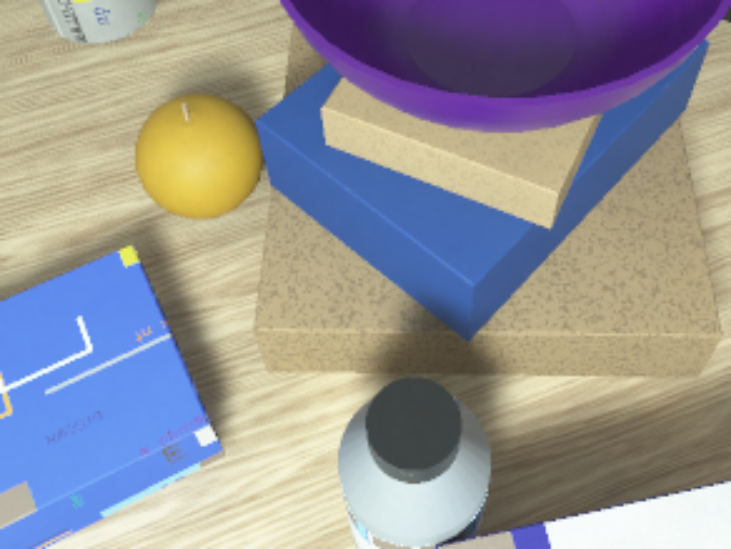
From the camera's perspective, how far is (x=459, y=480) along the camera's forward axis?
0.992 ft

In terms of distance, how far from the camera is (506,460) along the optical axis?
1.302 ft

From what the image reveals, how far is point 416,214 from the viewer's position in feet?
1.154

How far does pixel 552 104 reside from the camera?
271 mm

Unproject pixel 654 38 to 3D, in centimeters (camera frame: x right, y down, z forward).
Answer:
(10.8, -8.7, 33.0)

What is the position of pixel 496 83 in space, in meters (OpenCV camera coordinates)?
(0.051, -0.073, 0.346)

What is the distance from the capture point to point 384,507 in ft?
0.998

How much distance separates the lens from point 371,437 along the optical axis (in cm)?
28.9

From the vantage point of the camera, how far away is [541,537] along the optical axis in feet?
1.008

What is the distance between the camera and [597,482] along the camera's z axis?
390 mm

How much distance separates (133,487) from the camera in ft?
1.261
